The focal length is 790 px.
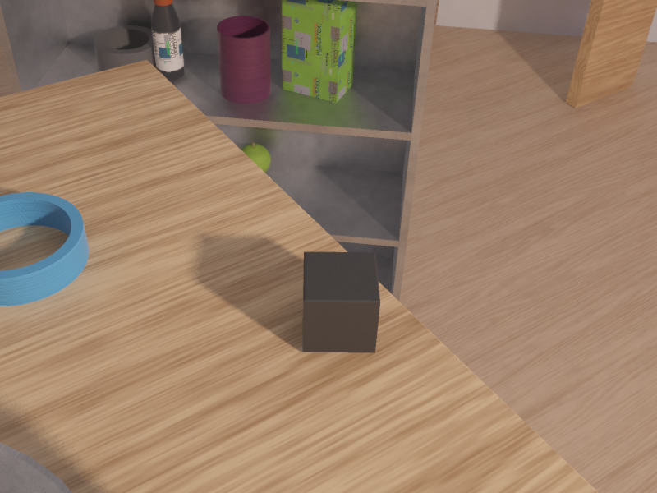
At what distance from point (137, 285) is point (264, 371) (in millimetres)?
116

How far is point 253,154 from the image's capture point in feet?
4.74

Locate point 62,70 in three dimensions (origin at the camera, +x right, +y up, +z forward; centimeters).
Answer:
(-44.6, 29.5, 132.9)

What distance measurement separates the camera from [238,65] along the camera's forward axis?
1.22 metres

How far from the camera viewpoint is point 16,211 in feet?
1.86

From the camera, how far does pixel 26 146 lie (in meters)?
0.66

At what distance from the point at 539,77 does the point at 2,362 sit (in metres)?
2.07

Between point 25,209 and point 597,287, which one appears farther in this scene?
point 597,287

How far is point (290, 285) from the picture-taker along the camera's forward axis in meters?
0.54

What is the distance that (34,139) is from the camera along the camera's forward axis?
2.178ft

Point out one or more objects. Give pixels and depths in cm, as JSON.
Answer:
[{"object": "block", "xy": [340, 302], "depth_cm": 46.4}]

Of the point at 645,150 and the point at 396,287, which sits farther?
the point at 645,150

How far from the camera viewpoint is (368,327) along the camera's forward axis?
1.567 ft

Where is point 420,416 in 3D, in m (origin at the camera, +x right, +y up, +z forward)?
(0.053, -0.098, 0.457)

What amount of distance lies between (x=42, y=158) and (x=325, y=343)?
308 millimetres

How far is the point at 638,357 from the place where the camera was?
1.48 meters

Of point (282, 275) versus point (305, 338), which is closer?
point (305, 338)

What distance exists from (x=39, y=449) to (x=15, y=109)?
1.219 feet
